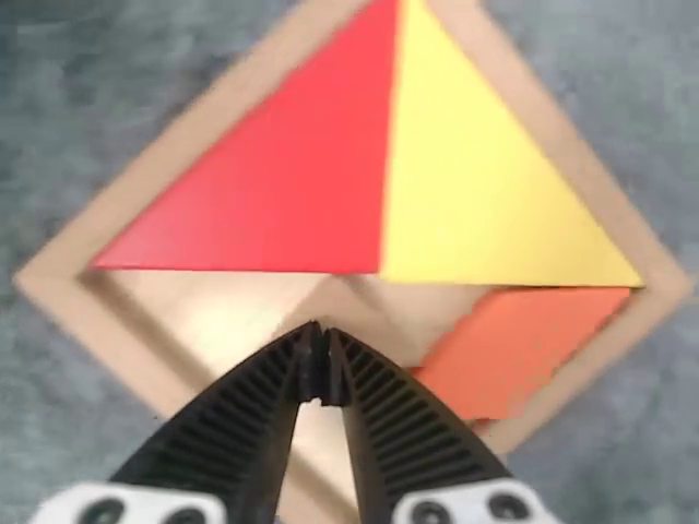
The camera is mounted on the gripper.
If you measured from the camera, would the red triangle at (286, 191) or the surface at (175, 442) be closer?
the surface at (175, 442)

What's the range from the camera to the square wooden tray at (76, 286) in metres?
roughly 0.117 meters

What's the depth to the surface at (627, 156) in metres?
roughly 0.130 meters

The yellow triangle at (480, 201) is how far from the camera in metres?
roughly 0.124 meters

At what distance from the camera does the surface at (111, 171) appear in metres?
roughly 0.121 meters

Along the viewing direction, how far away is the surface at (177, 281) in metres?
roughly 0.126 meters

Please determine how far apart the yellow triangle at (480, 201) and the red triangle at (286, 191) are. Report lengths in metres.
roughly 0.048 meters

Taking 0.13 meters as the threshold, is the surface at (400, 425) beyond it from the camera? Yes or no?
no

